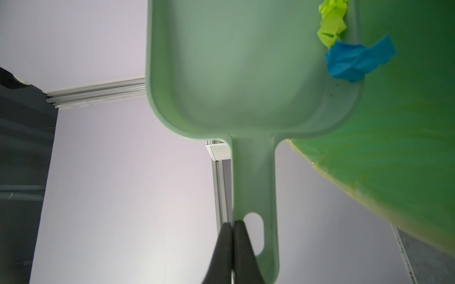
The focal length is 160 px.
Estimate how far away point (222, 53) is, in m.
0.119
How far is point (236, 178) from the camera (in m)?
0.090
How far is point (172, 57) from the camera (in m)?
0.117
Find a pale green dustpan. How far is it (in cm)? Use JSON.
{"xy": [246, 73], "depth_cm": 11.9}
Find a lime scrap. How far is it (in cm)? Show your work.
Pixel: (331, 27)
Opposite edges: (320, 23), (345, 24)
Size in pixels = sqrt((345 - 320)**2 + (24 - 23)**2) = 25 px
Physical size ~ 1.6 cm
Depth = focal length * physical size / size in pixels = 160 * 1.6 / 25 = 10.2 cm
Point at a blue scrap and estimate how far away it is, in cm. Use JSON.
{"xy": [354, 61], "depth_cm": 9.3}
